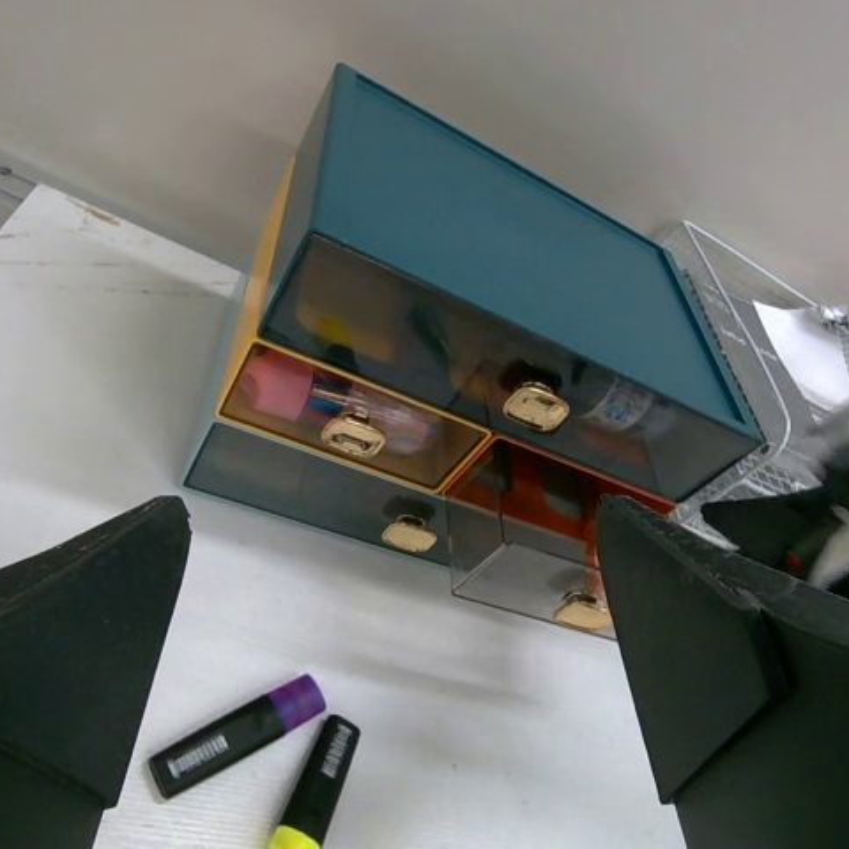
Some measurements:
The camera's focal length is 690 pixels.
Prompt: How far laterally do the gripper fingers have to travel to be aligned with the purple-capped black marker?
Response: Left 9.4 cm

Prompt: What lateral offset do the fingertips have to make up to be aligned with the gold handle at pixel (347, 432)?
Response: Left 3.4 cm

